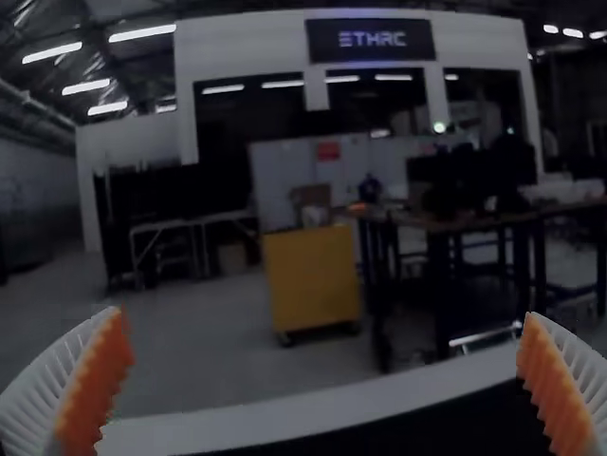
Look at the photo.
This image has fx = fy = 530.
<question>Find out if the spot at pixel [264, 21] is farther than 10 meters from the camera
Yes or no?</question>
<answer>no</answer>
